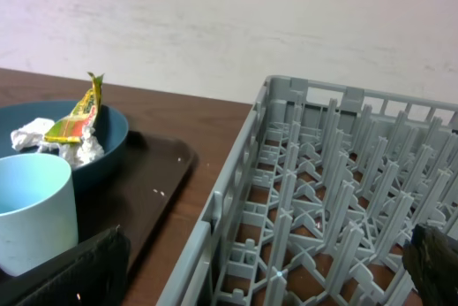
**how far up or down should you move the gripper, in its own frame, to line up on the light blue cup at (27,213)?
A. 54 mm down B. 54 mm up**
A

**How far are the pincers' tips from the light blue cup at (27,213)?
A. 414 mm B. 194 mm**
B

